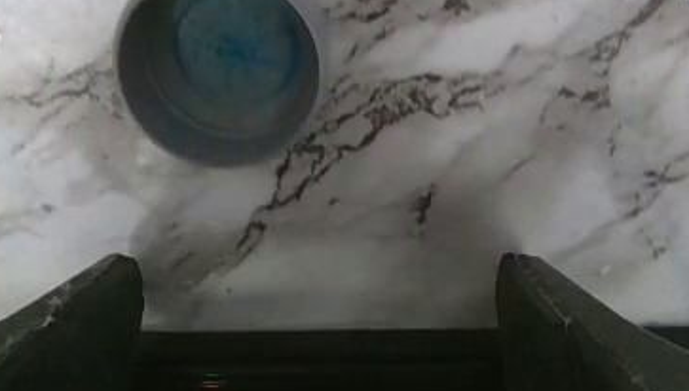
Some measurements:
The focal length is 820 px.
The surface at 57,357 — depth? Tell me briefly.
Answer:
Around 10.4 cm.
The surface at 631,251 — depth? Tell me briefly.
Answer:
Around 15.0 cm.
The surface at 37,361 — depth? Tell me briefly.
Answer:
Around 9.8 cm.
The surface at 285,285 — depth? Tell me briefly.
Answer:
Around 15.5 cm.
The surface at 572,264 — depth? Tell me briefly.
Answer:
Around 15.1 cm.
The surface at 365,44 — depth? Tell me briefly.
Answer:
Around 13.6 cm.
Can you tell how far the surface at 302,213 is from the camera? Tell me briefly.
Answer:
It's about 14.9 cm away.
